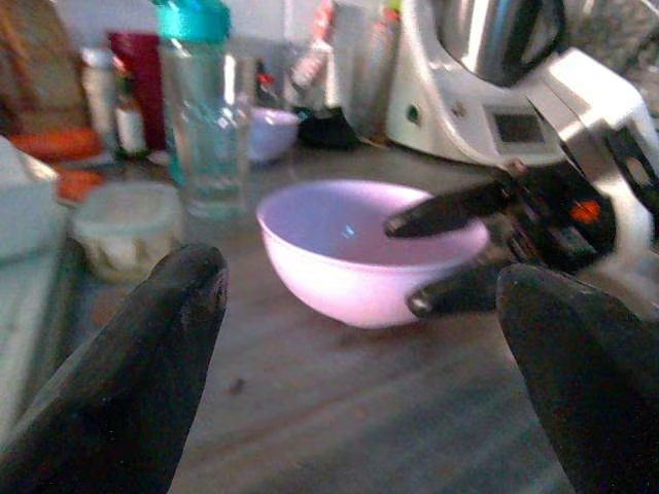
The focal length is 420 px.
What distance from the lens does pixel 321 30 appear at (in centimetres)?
69.9

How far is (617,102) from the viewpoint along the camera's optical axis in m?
0.17

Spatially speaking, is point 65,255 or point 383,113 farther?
point 383,113

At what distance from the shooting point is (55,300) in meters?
0.22

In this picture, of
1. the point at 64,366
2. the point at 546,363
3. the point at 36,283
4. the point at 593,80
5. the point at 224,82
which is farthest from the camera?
the point at 224,82

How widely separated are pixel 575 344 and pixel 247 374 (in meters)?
0.17

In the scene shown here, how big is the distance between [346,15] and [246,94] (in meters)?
0.47

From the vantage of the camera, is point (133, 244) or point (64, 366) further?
point (133, 244)

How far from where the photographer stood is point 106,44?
1.985ft

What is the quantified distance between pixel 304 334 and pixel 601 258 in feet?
0.55

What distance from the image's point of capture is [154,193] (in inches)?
12.41

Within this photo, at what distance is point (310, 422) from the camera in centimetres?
18.5

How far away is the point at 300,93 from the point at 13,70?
15.22 inches

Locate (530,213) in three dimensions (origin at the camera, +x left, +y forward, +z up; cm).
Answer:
(-11.9, 24.8, 1.9)

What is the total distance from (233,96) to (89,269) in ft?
0.60

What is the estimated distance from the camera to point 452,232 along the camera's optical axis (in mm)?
264

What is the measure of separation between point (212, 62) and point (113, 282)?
193mm

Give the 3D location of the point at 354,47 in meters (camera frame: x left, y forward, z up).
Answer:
(-0.041, 0.739, 0.353)

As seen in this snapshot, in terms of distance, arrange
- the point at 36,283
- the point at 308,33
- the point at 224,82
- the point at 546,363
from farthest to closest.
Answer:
the point at 308,33
the point at 224,82
the point at 36,283
the point at 546,363

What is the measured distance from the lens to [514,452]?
0.18m

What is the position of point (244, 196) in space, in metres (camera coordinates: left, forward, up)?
(0.086, 0.411, 0.049)

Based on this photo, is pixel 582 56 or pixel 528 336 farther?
pixel 582 56

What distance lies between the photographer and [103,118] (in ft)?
1.74
